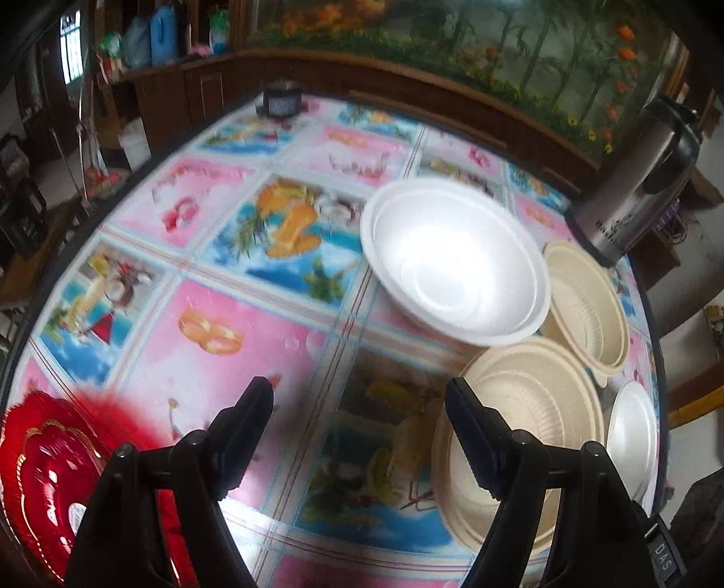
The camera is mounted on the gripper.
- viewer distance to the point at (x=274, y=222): 23 cm
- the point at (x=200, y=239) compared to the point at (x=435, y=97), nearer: the point at (x=200, y=239)
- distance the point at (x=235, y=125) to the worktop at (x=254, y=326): 33 cm
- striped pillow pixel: no striped pillow in this image
